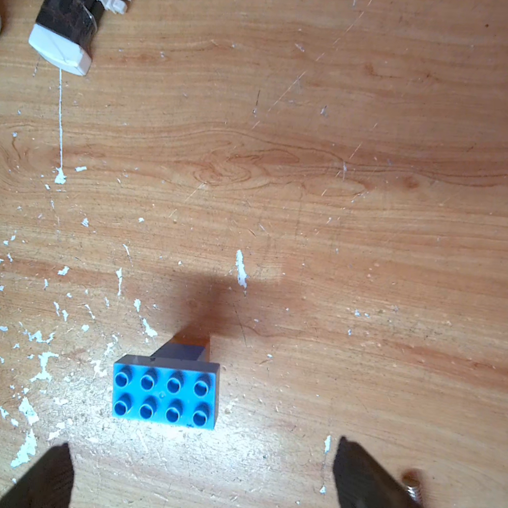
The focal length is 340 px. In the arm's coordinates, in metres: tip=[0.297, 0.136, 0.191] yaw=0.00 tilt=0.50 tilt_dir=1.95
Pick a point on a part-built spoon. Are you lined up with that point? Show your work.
Part-built spoon: pixel (166, 396)
Where the gripper would land: (250, 338)
Offset right in the image ≈ -0.044 m
Offset up in the image ≈ -0.020 m
Image right, in the arm's axes = (cos(yaw), sin(yaw)) = (cos(0.00), sin(0.00)) = (1.000, 0.000)
Image up, in the arm's axes = (-sin(yaw), cos(yaw)) = (0.000, 1.000)
Move = offset right × image right + offset up × image up = -0.044 × (1.000, 0.000) + (-0.020) × (0.000, 1.000) = (-0.044, -0.020) m
New position = tip + move = (0.297, 0.136) + (-0.044, -0.020) = (0.253, 0.116) m
Length of the move = √((-0.044)² + (-0.020)²) = 0.048 m
Lined up (within 0.02 m)? 0.048 ≥ 0.02, so no
